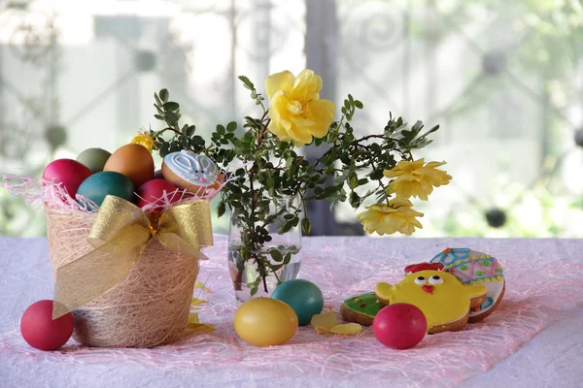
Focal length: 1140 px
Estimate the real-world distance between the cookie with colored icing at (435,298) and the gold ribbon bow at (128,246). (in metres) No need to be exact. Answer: Roughly 0.29 m.
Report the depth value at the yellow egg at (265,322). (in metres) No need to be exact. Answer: Roughly 1.01 m.
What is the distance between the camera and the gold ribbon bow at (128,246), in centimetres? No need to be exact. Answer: Roughly 99 cm.
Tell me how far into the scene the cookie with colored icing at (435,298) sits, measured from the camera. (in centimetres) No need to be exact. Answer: Roughly 107 cm.
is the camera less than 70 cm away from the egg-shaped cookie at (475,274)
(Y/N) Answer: N.
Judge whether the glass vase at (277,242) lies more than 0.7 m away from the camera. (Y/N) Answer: Y.
